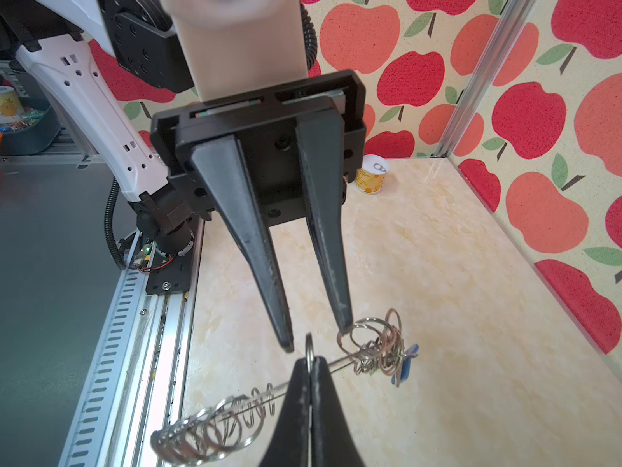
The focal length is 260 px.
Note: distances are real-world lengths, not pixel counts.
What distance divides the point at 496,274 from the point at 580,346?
0.165 meters

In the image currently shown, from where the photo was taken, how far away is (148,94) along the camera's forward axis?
1.988 ft

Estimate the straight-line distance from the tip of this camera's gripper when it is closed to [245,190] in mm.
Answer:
67

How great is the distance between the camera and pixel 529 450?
1.253 feet

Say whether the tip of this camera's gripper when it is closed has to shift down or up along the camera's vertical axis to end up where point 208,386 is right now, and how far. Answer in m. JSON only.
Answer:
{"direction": "down", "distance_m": 0.160}

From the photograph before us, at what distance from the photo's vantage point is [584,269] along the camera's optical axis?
0.523 m

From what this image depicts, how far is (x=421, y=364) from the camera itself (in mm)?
437

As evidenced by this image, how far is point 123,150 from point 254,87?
1.074ft

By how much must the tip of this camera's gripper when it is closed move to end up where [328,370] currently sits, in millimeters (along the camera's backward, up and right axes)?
(10, 5, 7)

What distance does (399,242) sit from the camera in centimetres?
58.8

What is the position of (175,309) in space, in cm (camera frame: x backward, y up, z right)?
(-44.7, -12.0, -22.9)

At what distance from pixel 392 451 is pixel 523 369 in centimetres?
26.8

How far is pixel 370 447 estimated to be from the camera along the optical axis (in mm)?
365

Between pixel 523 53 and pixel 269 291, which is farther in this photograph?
pixel 523 53

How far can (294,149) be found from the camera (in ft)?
0.403

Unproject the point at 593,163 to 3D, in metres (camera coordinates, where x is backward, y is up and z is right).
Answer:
(-0.494, 0.126, 0.539)

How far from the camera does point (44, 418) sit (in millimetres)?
346

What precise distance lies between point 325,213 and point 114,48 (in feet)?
0.721

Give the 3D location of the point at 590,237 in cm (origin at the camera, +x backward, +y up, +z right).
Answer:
(-51.1, -0.8, 54.4)

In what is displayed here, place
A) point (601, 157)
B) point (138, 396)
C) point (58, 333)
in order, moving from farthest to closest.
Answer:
1. point (601, 157)
2. point (58, 333)
3. point (138, 396)

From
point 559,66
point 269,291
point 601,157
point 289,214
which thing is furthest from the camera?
point 559,66

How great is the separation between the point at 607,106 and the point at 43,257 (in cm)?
106.1

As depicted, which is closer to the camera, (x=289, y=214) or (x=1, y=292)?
(x=289, y=214)

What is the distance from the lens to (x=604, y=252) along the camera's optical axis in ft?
1.613

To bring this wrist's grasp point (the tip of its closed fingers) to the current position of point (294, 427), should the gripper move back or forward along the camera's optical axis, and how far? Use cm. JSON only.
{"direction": "back", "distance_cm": 3.2}

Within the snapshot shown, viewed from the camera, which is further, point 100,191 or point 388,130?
point 388,130

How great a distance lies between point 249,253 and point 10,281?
1.986 ft
